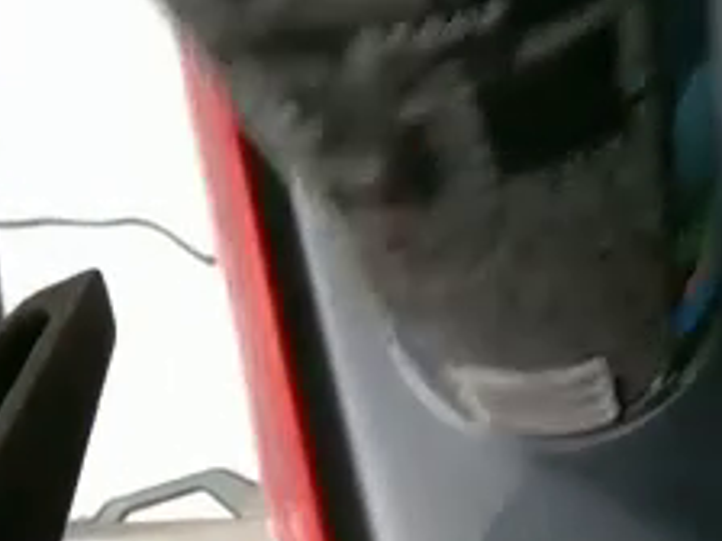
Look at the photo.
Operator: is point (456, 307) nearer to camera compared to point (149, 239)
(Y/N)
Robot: Y.
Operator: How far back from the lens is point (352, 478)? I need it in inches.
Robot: About 8.0 inches.
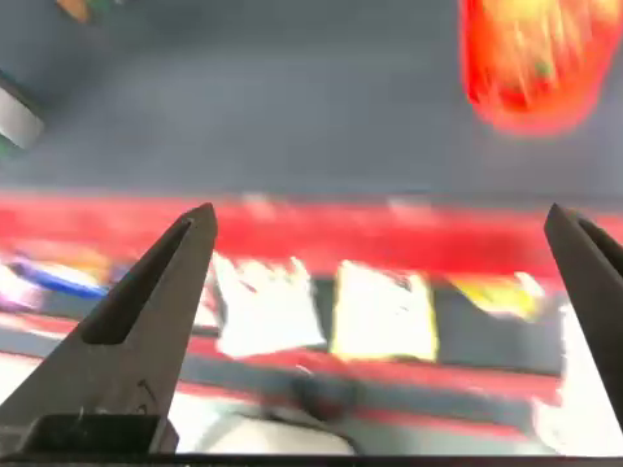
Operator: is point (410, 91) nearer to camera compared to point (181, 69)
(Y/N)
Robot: Y.
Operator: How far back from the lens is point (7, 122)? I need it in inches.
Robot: About 12.3 inches.
